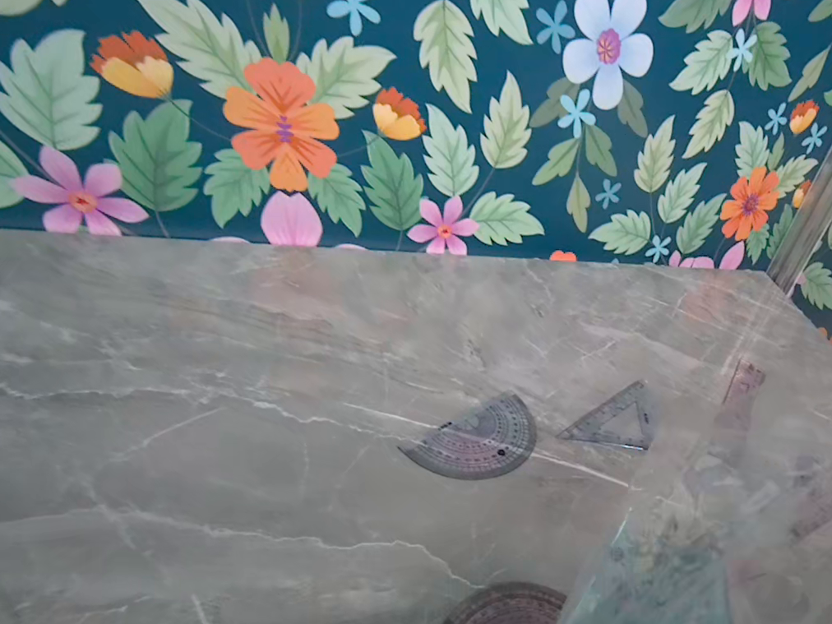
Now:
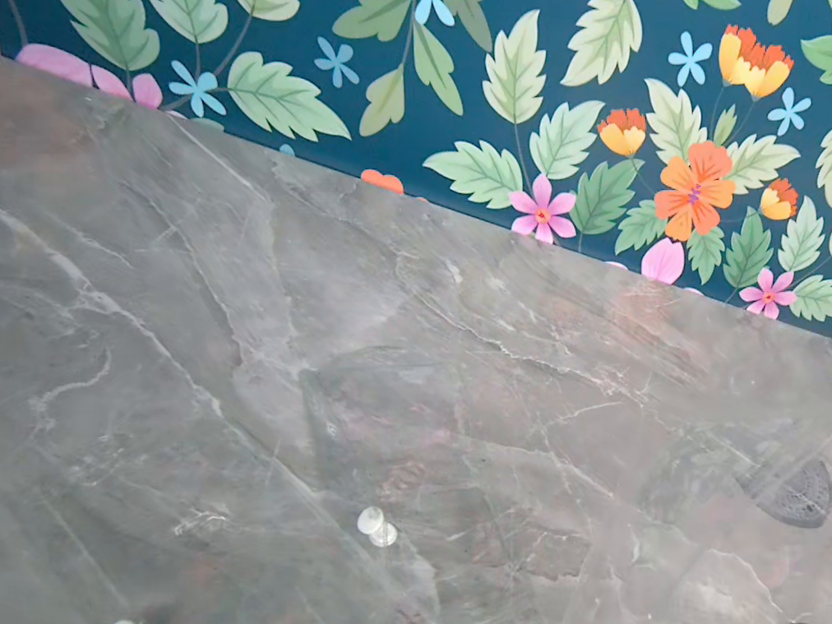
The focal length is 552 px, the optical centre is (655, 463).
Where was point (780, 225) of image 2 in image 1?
[415, 145]
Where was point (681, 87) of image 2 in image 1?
out of view
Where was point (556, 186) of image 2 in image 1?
[79, 158]
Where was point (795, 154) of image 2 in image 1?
[388, 55]
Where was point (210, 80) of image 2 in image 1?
out of view
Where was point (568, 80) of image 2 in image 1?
[3, 6]
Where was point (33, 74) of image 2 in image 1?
out of view
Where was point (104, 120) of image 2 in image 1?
out of view
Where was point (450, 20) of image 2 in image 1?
out of view
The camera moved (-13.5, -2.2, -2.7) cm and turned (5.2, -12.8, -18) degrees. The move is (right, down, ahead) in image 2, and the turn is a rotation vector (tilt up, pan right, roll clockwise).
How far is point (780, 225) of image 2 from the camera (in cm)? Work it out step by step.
In image 1: (415, 145)
Lens distortion: small, but non-square pixels can throw off triangulation
Depth by eye ≈ 53.4 cm
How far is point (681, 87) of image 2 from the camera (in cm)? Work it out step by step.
In image 1: out of view, so can't triangulate
Depth by eye ≈ 44.1 cm
